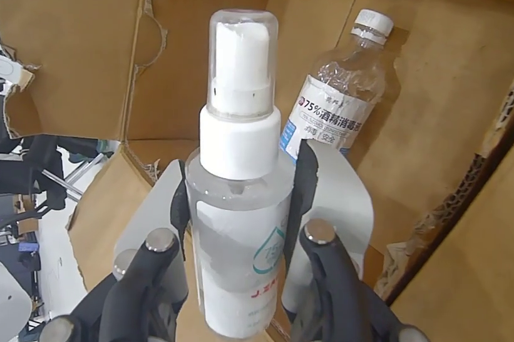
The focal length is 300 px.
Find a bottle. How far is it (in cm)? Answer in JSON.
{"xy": [240, 175], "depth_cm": 9.1}
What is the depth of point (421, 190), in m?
0.250
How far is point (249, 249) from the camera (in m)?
0.102
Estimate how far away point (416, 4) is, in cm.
24.0
